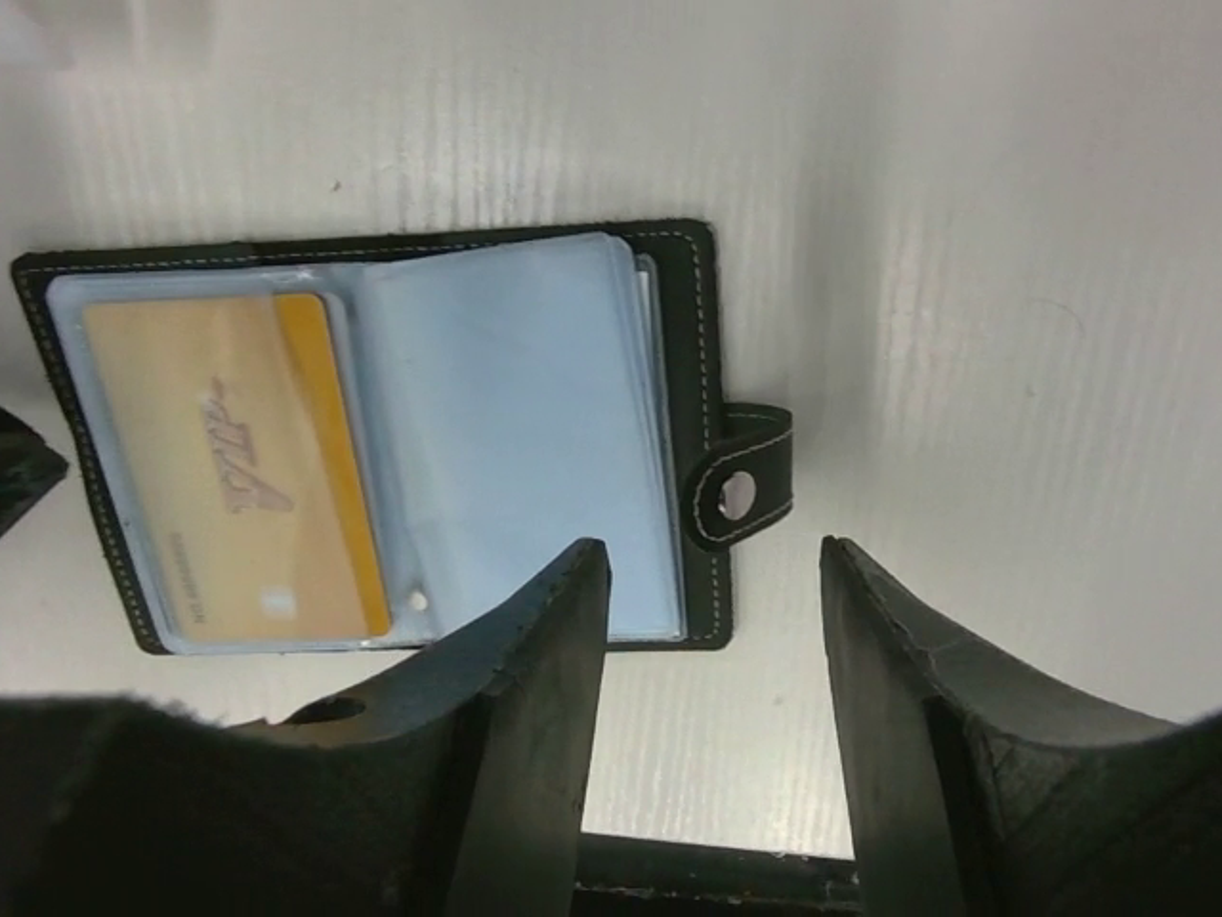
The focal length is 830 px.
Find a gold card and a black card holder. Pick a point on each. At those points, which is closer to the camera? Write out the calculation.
Gold card: pixel (220, 383), depth ≈ 18.4 cm
Black card holder: pixel (726, 447), depth ≈ 15.7 cm
Compare the depths: 15.7 < 18.4
Closer: black card holder
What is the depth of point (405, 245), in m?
0.179
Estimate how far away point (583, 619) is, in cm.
11.8
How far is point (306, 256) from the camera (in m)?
0.181
